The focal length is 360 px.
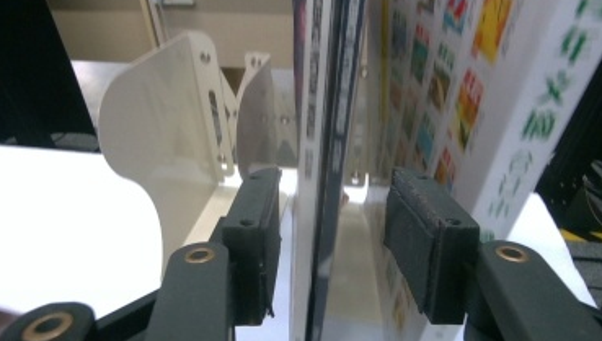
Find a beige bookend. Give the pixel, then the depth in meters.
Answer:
(170, 129), 0.299 meters

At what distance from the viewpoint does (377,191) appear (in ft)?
1.04

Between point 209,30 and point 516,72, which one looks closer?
point 516,72

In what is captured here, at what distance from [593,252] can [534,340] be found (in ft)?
4.75

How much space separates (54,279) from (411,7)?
0.35 m

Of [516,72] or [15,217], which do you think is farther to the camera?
[15,217]

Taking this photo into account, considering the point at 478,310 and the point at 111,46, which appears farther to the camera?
the point at 111,46

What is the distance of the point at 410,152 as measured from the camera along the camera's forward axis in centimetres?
20.8

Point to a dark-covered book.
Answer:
(328, 98)

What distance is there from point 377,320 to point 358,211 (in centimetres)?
12.1

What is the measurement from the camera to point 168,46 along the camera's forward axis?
0.29 meters

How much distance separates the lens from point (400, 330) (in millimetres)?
222

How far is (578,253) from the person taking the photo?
113.3 cm

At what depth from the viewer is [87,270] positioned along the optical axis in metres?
0.32

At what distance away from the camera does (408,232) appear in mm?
85

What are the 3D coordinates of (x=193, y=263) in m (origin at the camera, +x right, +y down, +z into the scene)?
(-0.020, 0.017, 0.065)

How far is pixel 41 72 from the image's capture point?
1.26 m

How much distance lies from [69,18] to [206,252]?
1866 mm

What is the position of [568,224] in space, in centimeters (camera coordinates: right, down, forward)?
(94.3, 19.0, 123.2)
